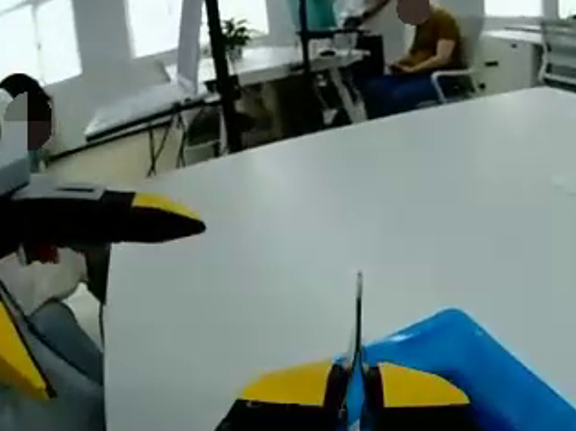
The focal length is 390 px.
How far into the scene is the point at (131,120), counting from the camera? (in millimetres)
702
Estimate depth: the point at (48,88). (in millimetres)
3533
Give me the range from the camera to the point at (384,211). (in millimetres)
461
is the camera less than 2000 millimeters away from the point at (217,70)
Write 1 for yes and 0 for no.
1
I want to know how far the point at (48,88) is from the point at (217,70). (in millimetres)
3802
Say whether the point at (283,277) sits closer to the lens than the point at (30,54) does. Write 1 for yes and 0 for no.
1
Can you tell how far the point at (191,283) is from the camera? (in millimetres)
397
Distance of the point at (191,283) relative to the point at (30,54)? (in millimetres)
4386
